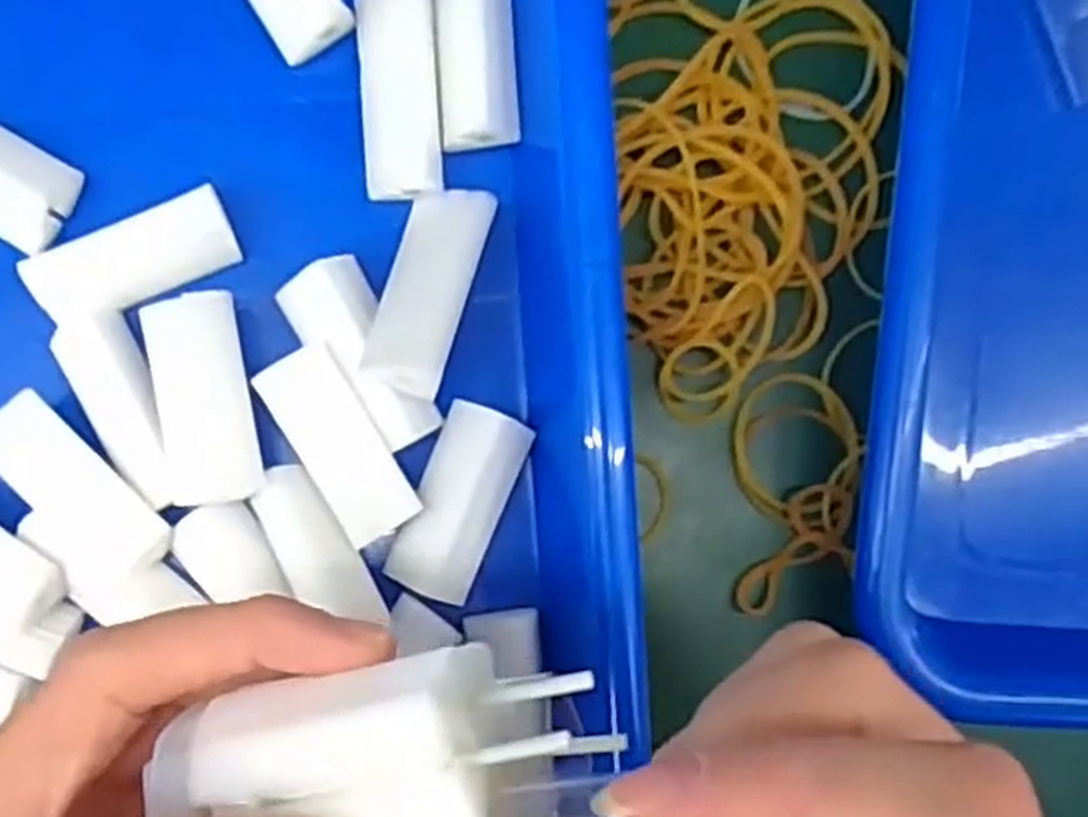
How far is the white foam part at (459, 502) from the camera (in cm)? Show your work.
Opposite edges: (498, 410), (418, 596)
True size ~ 4.7 cm
Apparent size = sqrt((498 - 418)**2 + (596 - 410)**2) = 202 px
Focal length ~ 1020 px
Distance from the camera = focal length * true size / apparent size = 1020 * 4.7 / 202 = 23.7 cm
